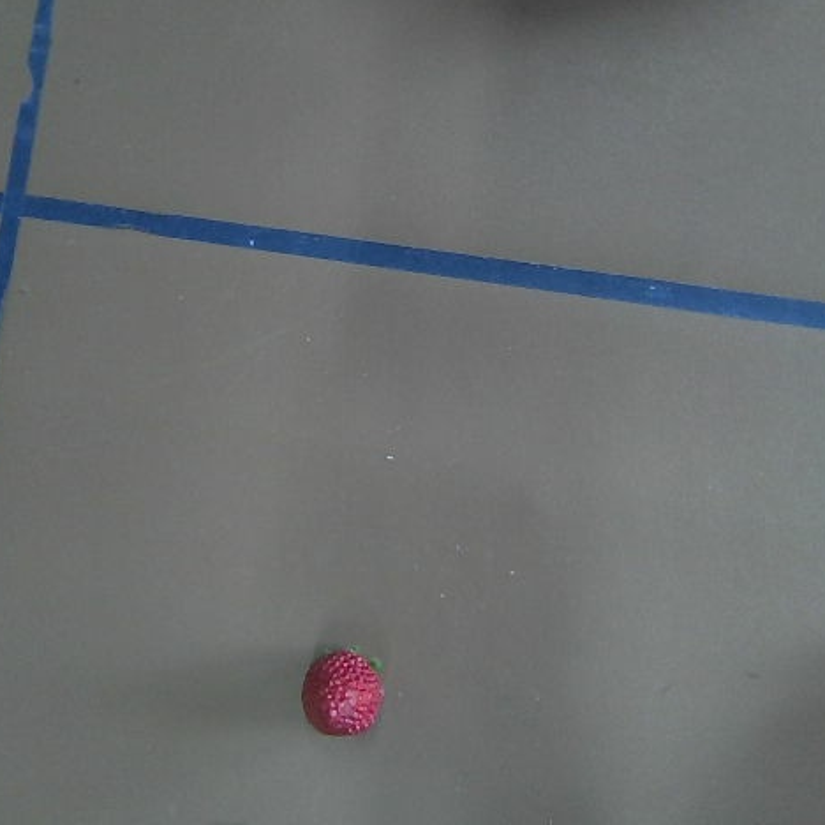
Question: Could you estimate how far the strawberry is from the camera, in inches? Round it. Just the number.
Answer: 12

Question: Is the breadth of the strawberry smaller than 0.6 inches?
Answer: No

